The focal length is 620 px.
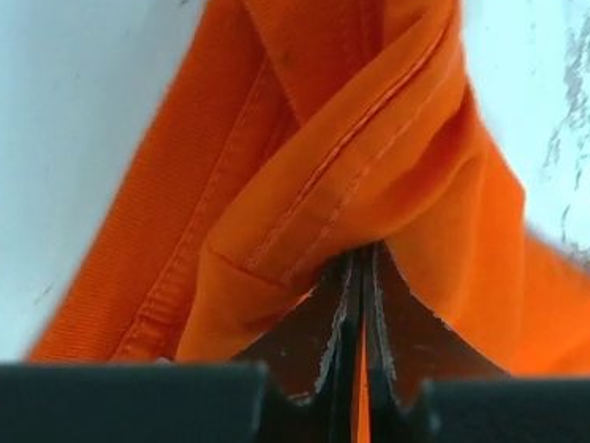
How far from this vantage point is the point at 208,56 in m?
0.13

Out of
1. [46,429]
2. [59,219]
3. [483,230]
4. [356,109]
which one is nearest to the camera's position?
[46,429]

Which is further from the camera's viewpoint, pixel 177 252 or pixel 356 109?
pixel 177 252

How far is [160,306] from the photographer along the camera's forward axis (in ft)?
0.49

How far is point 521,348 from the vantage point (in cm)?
21.2

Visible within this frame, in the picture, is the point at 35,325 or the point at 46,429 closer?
the point at 46,429

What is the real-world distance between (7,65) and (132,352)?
0.232 ft

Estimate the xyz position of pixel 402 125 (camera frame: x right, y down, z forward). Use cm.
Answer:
(2.1, -1.9, 12.1)

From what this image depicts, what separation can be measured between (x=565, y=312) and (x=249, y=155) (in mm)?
140

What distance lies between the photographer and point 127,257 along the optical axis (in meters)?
0.14

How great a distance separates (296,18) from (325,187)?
0.04 metres

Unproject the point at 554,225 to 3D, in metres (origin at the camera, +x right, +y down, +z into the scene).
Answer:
(0.089, 0.001, 0.205)

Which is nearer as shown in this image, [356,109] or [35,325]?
[356,109]

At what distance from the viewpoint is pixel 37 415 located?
0.115 ft

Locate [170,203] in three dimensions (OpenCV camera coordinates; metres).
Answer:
(-0.027, -0.004, 0.141)

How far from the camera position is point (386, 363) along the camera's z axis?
79 millimetres

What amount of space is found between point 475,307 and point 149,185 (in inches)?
3.76

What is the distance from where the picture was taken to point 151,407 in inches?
1.36

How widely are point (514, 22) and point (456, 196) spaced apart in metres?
0.05

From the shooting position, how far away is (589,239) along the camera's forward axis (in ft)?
0.71

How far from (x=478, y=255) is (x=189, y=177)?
0.08 m

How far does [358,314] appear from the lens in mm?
101

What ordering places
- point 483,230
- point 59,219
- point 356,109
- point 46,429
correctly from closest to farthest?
point 46,429, point 356,109, point 59,219, point 483,230
